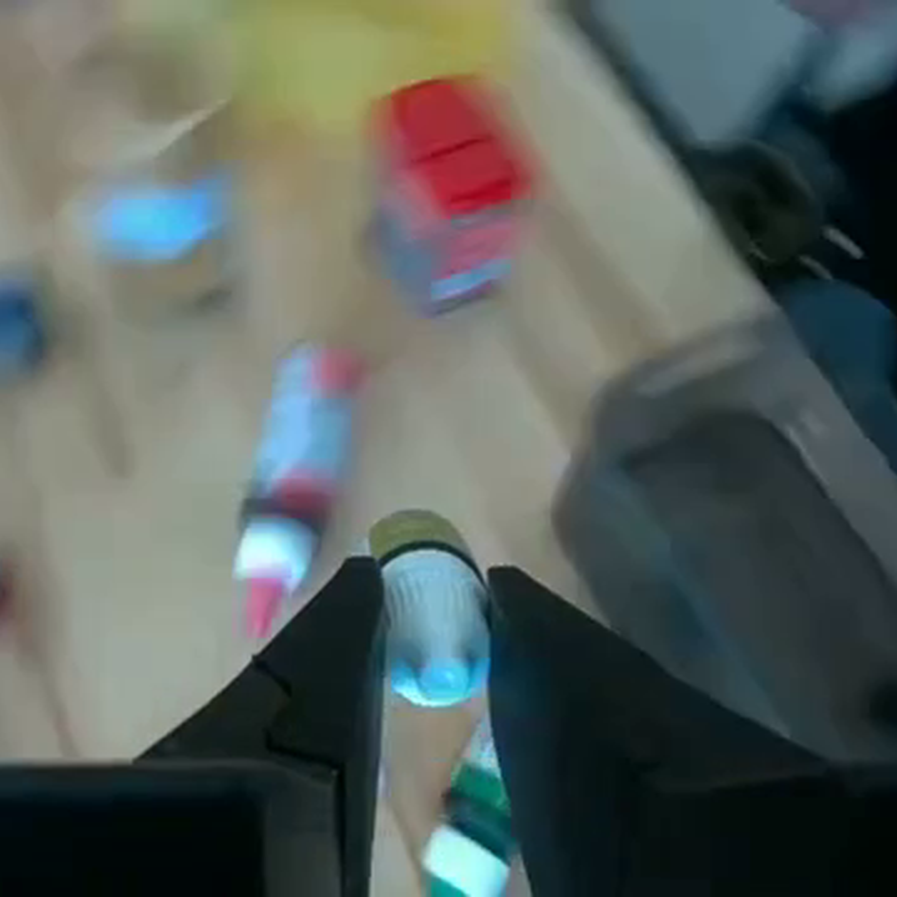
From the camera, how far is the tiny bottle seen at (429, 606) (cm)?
10.7 centimeters.
